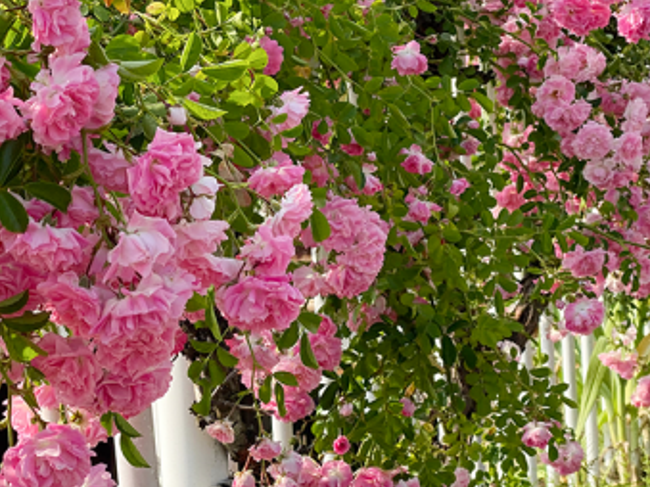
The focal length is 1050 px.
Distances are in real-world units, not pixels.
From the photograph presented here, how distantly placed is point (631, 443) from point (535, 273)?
1.65 metres

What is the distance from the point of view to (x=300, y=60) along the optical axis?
1282 mm

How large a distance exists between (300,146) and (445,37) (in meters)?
1.00

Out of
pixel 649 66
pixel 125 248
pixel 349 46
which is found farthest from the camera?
pixel 649 66

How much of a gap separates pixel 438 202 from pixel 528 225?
331 millimetres

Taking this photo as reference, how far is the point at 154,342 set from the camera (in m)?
0.67

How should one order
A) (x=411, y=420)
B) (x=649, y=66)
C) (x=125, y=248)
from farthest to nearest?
(x=649, y=66), (x=411, y=420), (x=125, y=248)

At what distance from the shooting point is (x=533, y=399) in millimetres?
1777

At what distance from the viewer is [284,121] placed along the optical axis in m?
1.01

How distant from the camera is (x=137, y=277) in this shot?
680 mm

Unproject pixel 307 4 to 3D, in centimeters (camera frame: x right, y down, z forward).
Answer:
(-2, -30, 130)

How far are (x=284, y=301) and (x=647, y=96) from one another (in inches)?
65.6

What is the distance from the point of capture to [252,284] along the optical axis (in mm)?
795

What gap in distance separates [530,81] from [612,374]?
4.99 feet

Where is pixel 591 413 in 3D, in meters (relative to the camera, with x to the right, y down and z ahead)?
(0.82, 0.52, 3.32)

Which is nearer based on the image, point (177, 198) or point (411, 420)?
point (177, 198)

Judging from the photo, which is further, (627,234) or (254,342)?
(627,234)

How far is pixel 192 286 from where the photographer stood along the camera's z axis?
700 mm

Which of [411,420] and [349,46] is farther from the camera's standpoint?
[411,420]

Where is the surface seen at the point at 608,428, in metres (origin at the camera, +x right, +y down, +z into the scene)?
(0.94, 0.62, 3.60)

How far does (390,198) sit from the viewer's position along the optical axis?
1.36 meters

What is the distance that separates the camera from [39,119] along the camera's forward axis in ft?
2.12

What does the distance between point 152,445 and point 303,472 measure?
30 centimetres
